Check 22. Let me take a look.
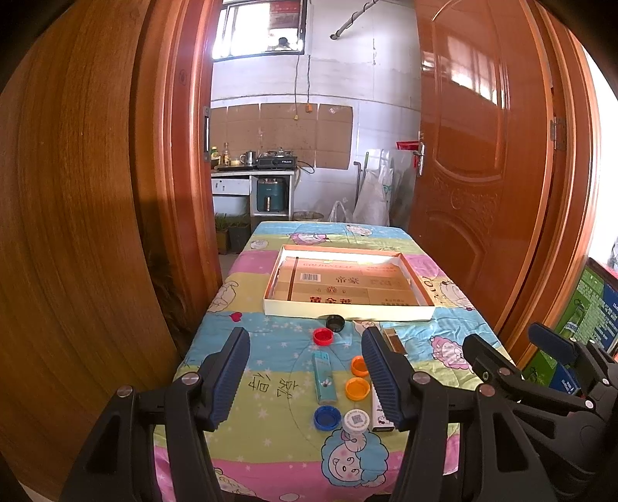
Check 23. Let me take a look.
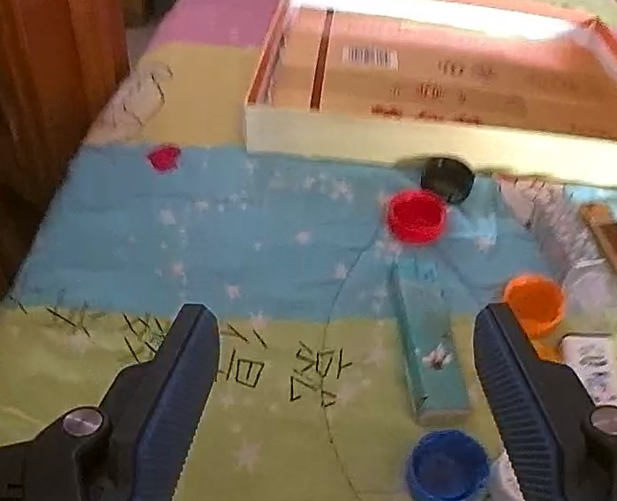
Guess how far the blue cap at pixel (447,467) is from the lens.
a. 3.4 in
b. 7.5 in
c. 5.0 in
b.
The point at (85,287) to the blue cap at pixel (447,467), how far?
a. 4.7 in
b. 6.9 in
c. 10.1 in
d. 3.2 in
b.
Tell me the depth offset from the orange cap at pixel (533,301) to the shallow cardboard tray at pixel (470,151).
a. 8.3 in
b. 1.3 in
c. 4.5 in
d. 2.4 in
d.
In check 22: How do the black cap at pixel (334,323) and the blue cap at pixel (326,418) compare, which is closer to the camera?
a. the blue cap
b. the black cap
a.
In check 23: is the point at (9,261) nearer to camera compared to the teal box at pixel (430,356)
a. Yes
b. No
b.
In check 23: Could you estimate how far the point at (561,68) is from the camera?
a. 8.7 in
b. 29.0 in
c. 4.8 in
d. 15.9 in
d.
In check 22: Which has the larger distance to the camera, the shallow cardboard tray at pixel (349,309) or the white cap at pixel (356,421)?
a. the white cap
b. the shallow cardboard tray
b.
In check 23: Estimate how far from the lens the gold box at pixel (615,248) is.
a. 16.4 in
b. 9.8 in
b.
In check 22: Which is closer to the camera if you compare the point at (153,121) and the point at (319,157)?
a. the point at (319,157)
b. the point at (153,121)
b.
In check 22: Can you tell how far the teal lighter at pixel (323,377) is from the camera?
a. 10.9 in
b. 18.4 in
a.
